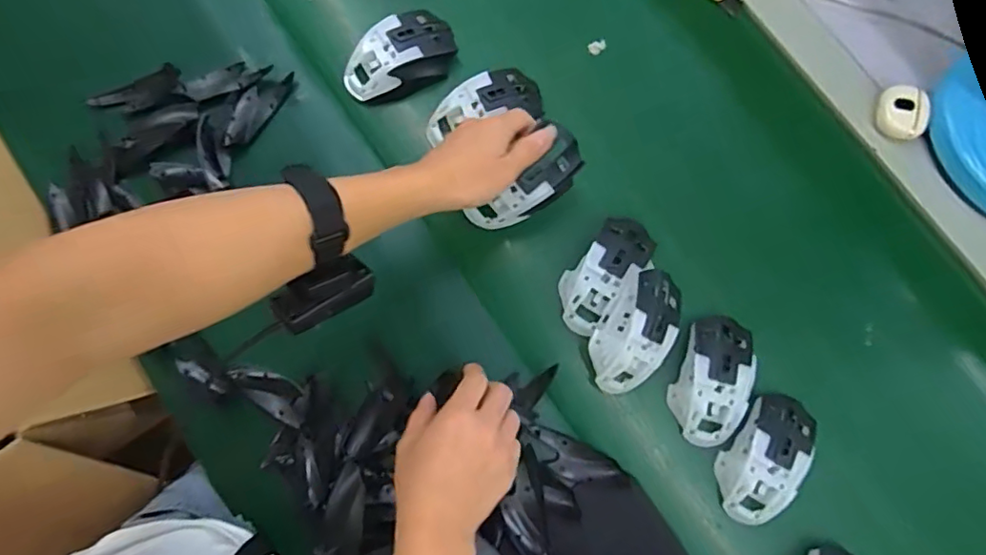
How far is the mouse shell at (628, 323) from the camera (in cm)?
51.0
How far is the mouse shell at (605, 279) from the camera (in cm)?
53.1
